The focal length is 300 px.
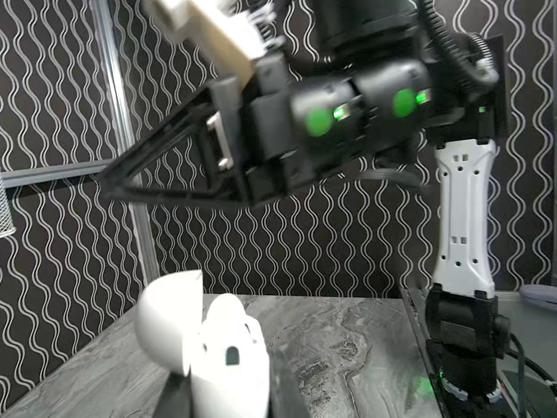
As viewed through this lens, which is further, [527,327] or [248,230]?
[248,230]

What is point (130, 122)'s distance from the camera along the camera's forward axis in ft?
2.841

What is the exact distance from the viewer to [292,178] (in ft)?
0.475

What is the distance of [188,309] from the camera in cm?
7.6

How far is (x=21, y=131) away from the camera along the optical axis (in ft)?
1.890

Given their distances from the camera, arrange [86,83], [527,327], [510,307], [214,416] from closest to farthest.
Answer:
[214,416] < [527,327] < [510,307] < [86,83]

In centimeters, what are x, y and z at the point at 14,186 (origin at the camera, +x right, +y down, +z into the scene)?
(-56.8, -4.4, 55.7)

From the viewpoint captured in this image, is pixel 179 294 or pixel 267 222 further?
pixel 267 222

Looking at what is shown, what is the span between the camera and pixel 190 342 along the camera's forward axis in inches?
2.92

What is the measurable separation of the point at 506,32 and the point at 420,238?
0.411 m

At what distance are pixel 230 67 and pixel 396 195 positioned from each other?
25.47 inches

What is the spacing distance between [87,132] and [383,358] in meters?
0.857

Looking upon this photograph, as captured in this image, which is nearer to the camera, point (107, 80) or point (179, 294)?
point (179, 294)

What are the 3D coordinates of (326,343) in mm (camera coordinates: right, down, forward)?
(88, 246, 610)

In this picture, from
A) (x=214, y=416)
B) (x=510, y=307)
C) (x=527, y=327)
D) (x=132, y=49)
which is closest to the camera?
(x=214, y=416)

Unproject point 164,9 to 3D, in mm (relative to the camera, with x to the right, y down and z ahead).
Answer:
(-65, -106, 157)

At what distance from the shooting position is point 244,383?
71 mm

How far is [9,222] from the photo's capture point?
428 mm

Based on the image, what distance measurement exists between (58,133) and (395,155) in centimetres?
78.8

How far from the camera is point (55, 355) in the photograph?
618mm

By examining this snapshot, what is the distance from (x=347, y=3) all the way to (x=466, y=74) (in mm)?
113

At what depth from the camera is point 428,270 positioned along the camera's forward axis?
767 millimetres

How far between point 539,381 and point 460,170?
31.3 cm
